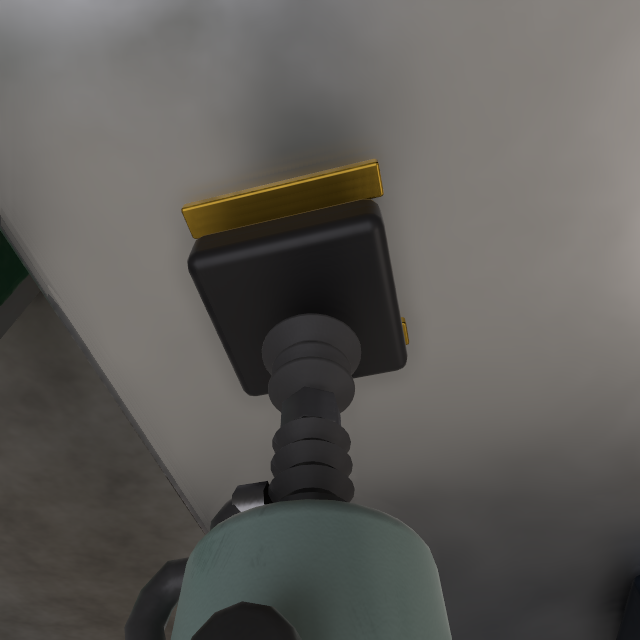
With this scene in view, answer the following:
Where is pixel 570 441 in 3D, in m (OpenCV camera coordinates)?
(0.103, 0.050, 0.203)

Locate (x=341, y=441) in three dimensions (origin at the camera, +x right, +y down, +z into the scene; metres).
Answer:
(0.004, 0.024, 0.099)

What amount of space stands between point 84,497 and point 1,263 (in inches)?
38.43

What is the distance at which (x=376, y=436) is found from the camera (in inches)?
7.86

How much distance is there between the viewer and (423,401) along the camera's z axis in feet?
0.62

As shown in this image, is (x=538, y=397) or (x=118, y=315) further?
(x=538, y=397)

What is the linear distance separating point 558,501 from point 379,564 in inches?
7.86

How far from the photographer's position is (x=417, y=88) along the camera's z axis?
123 mm

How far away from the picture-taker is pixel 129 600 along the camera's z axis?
2059 millimetres

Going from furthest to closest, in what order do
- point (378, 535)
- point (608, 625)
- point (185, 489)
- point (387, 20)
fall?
point (608, 625), point (185, 489), point (387, 20), point (378, 535)

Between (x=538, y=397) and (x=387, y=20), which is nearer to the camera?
(x=387, y=20)

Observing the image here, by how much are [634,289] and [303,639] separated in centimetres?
15.3

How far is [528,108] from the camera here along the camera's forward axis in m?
0.13

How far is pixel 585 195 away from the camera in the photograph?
0.14 m

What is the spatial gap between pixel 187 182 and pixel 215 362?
6.6 centimetres

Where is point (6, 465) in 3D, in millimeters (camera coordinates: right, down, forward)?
(-972, 451, 1535)

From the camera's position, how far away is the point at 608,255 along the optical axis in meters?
0.15

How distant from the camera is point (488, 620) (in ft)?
0.98

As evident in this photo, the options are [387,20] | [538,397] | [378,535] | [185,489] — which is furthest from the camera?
[185,489]

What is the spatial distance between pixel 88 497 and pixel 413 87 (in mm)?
1824

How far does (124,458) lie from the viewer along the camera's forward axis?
1.52m

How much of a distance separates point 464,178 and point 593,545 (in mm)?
214

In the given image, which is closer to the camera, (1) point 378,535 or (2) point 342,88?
(1) point 378,535
